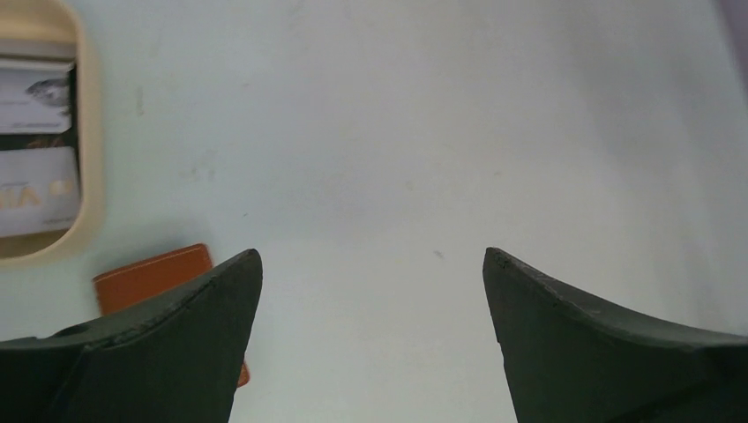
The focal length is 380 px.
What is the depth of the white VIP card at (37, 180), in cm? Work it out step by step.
True span ~ 5.5 cm
Edges: (36, 149), (41, 232)
Apparent span = sqrt((41 - 36)**2 + (232 - 149)**2) = 83 px
Depth = focal length * true span / apparent span = 380 * 5.5 / 83 = 25.2 cm
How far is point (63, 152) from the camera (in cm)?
25.1
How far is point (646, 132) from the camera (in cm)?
48.2
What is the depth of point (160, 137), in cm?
29.9
